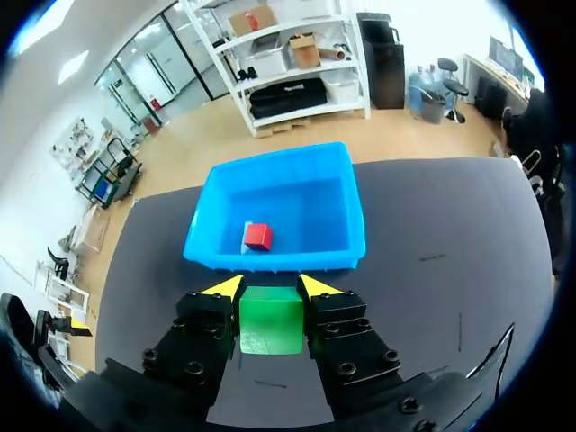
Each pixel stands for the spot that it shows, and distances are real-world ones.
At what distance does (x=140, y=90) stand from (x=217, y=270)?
421.5 cm

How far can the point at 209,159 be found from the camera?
1821 millimetres

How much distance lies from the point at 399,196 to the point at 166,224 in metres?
0.481

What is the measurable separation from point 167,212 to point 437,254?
54.7 cm

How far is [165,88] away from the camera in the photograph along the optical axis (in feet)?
8.547

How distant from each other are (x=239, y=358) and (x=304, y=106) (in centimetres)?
172.3

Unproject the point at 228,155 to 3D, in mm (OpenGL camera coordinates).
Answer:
(-479, 527, -1746)

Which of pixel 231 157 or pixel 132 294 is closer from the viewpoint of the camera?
pixel 132 294

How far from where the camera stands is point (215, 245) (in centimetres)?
29.5

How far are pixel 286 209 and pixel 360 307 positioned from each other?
0.789 ft

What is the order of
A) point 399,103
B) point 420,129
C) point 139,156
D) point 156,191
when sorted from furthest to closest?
point 139,156
point 156,191
point 399,103
point 420,129

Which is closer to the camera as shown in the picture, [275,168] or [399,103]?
[275,168]

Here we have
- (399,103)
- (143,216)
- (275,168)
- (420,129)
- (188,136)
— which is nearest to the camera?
(275,168)

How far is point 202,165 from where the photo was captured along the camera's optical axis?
180.8cm

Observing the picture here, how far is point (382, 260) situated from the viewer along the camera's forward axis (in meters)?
0.217

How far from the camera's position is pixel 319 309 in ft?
0.235

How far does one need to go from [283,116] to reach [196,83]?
7.722ft

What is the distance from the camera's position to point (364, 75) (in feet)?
3.688

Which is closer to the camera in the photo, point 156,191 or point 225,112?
point 156,191

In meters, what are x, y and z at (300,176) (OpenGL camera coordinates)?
(0.036, 0.054, -0.309)

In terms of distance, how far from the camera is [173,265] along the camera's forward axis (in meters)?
0.326

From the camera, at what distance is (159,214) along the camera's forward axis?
42.5 cm

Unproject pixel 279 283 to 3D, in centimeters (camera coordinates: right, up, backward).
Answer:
(0.2, -10.0, -24.8)
